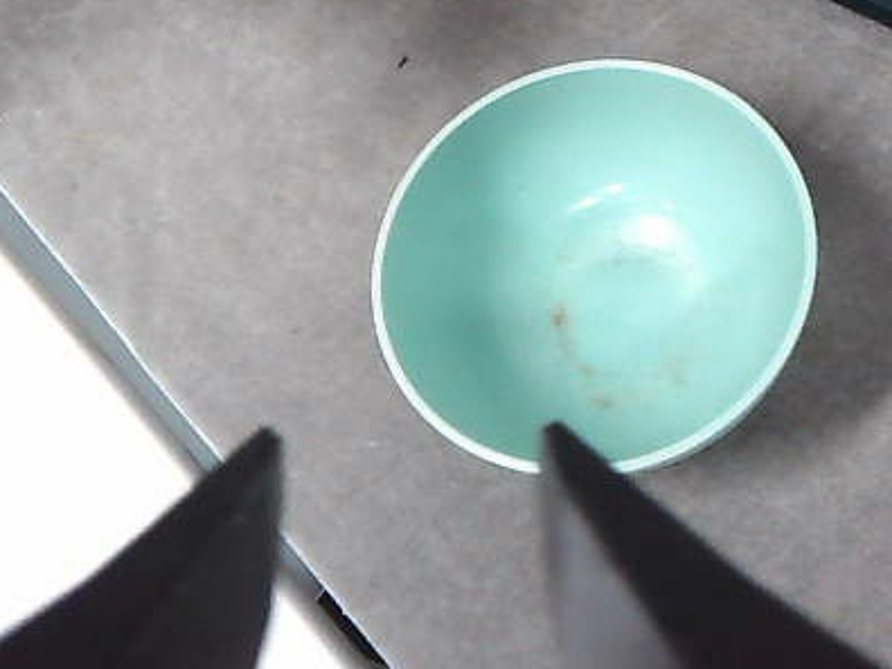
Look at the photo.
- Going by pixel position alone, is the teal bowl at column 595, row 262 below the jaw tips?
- no
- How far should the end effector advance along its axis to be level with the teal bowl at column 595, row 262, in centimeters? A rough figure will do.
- ~20 centimeters
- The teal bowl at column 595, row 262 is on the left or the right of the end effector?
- right
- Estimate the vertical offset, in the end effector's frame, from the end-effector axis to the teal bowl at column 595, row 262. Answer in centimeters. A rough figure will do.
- down by 6 centimeters
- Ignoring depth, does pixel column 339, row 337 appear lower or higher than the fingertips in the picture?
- higher
